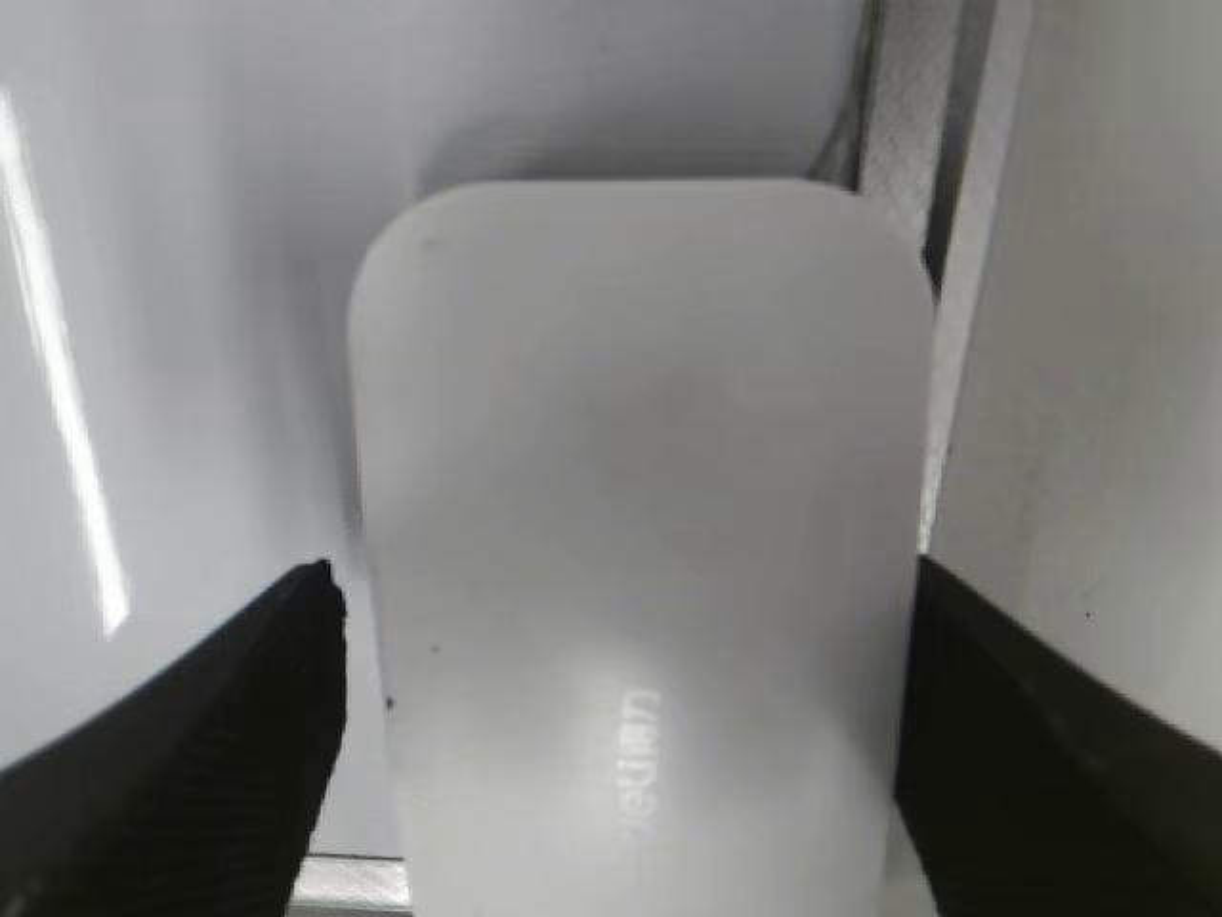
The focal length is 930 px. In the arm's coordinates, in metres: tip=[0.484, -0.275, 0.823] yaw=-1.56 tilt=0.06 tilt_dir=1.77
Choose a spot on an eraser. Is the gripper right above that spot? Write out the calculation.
Eraser: pixel (631, 516)
Spot straight below the gripper: (606, 620)
Gap right in the picture ~ 0.003 m
Gap up in the picture ~ 0.022 m
Picture right, in the arm's axes = (cos(yaw), sin(yaw)) = (cos(-1.56), sin(-1.56)) = (0.011, -1.000)
Picture up, in the arm's axes = (-sin(yaw), cos(yaw)) = (1.000, 0.011)
Move = gap right * picture right + gap up * picture up = 0.003 * (0.011, -1.000) + 0.022 * (1.000, 0.011) = (0.022, -0.003) m
Target = tip + move = (0.484, -0.275) + (0.022, -0.003) = (0.506, -0.278) m
Distance to move = sqrt(0.022**2 + (-0.003)**2) = 0.022 m
Lined up (within 0.02 m)? 0.022 >= 0.02, so no
